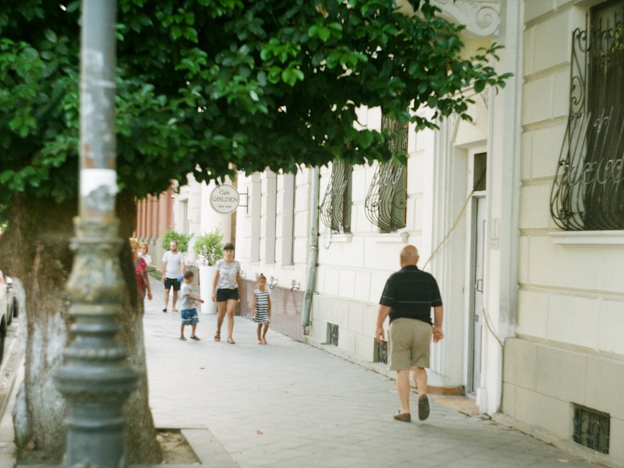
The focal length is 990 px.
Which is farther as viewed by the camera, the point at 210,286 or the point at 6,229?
the point at 210,286

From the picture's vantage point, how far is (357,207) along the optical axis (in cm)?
1529

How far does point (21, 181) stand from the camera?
237 inches

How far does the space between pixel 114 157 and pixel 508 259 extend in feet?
20.4

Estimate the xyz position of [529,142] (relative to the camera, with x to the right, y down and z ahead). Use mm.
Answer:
(2115, -887, 9635)

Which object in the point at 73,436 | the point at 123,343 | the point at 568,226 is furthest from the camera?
the point at 568,226

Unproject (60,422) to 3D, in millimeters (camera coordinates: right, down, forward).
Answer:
(-1886, 1413, 7423)

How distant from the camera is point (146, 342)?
16789mm

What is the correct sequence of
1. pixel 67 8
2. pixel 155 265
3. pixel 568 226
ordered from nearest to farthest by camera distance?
pixel 67 8, pixel 568 226, pixel 155 265

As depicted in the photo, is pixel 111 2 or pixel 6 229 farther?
pixel 6 229

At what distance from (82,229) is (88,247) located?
8cm

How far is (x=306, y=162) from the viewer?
24.4 ft

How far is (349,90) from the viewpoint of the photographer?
7261 millimetres

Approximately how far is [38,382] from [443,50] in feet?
12.8

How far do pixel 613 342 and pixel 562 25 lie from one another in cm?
303

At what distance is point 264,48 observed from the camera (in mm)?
6524

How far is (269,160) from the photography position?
7.15m

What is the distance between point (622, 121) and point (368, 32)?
2692mm

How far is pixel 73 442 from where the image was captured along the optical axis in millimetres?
3880

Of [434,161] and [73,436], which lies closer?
[73,436]

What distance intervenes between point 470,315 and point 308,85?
220 inches

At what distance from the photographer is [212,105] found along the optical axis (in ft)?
21.1

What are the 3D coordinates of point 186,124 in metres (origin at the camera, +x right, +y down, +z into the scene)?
(-0.81, -0.71, 6.43)
